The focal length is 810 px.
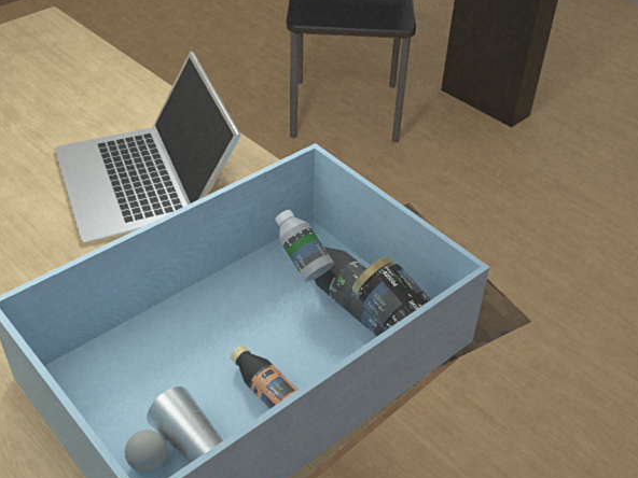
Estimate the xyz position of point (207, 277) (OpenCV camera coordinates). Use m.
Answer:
(-0.194, 0.066, 1.403)

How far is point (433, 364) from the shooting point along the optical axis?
1.259 meters

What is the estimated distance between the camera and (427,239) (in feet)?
4.180

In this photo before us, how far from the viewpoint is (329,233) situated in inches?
58.89

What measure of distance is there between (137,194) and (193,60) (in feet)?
0.972

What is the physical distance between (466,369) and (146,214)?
43.15 inches

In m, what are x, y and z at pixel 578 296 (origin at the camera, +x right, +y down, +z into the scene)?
(0.784, 0.174, 2.436)

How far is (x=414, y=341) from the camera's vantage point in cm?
116.3

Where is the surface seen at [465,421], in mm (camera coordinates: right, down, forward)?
(379, 474, 2095)

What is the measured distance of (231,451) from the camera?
3.203ft

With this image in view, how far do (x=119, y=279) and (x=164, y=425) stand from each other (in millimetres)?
260

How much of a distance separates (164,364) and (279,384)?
203mm

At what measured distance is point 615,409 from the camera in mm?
2135

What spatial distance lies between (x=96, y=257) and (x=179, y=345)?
0.198 meters

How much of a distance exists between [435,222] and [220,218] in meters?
1.438

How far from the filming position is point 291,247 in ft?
4.255

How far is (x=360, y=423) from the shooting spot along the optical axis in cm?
119.1

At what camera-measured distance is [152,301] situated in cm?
134.2
